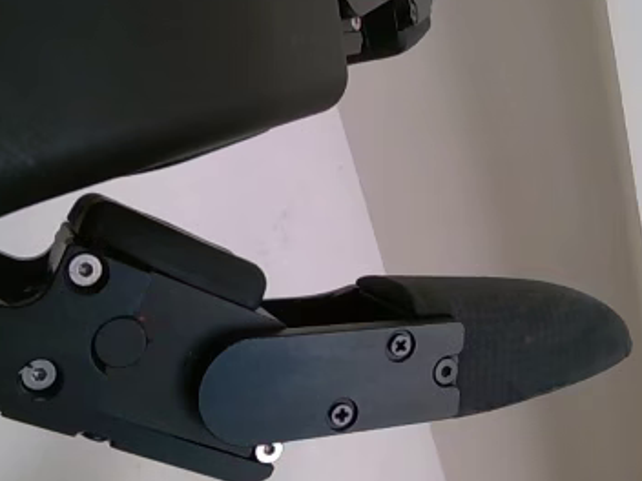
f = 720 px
The 3D distance between the point at (495, 173) and the point at (502, 48) comes to 9.0 cm.
From where the picture was taken, the point at (522, 230) is about 54.5 cm away.
The z-distance from the camera to the point at (571, 33) is 48.5 cm.
